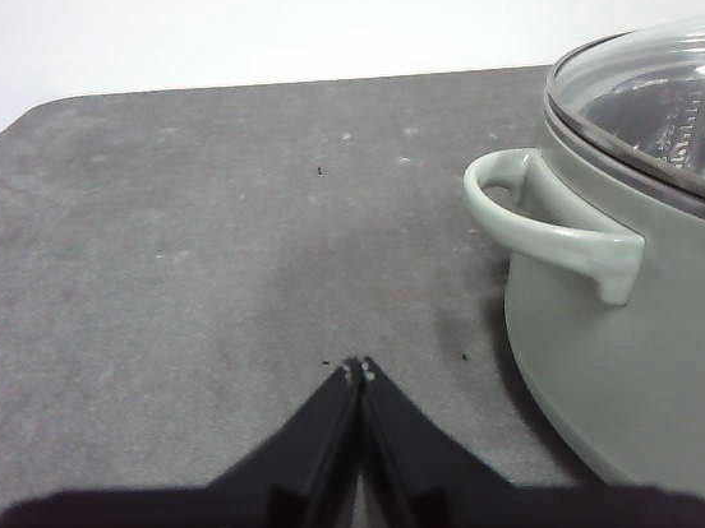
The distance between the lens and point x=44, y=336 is 13.2 in.
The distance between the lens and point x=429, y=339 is 12.5 in.
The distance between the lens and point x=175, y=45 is 27.9 in.
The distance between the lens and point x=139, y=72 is 28.5 in.
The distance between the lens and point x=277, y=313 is 13.5 in.
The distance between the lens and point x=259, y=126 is 23.9 in.
